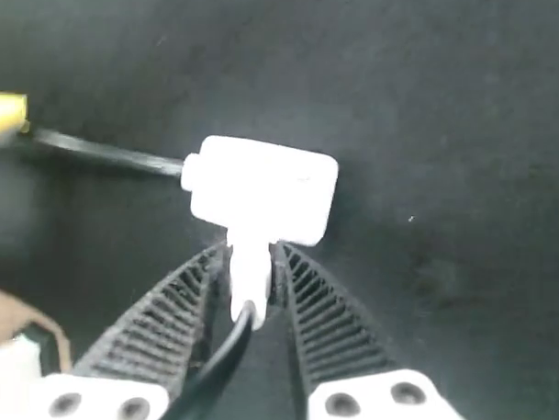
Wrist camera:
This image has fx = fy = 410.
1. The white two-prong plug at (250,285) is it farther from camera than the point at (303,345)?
yes
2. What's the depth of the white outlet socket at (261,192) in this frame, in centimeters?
14.6 cm
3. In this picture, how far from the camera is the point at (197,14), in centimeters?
16.2 cm
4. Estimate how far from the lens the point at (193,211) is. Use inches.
6.0 in
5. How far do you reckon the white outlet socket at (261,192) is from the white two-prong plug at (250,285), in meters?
0.039 m
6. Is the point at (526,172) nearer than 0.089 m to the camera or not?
no
